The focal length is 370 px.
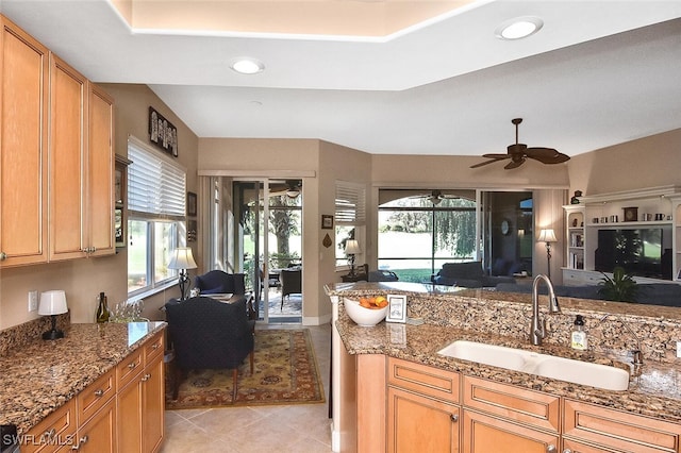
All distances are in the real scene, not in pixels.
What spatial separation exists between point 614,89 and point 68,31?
455 centimetres

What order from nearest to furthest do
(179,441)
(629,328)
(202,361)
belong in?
(629,328)
(179,441)
(202,361)

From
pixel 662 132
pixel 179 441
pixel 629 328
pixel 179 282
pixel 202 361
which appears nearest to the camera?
pixel 629 328

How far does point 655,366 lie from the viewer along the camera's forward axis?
1547mm

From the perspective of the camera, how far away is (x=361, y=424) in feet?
6.04

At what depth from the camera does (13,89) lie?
1533 mm

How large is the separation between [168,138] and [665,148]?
676 cm

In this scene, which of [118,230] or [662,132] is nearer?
[118,230]

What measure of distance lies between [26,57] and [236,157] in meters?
4.12

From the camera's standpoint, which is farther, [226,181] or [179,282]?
[226,181]

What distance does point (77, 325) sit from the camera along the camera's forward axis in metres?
2.32

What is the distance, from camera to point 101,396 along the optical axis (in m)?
1.66

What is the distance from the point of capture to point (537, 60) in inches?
123

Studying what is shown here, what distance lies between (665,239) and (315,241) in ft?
16.3

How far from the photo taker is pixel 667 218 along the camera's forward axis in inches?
205

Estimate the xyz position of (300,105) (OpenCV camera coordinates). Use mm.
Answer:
(-455, -1378, 4273)

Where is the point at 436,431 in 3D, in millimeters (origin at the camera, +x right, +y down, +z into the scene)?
(424, 902, 1649)

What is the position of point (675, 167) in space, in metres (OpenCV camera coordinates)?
(4.74, -0.84, 5.30)

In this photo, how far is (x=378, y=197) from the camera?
7.03 meters

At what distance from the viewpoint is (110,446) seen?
1.75 meters

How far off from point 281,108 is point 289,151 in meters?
1.40

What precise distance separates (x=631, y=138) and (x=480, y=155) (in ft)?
7.36

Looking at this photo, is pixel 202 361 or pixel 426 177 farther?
pixel 426 177
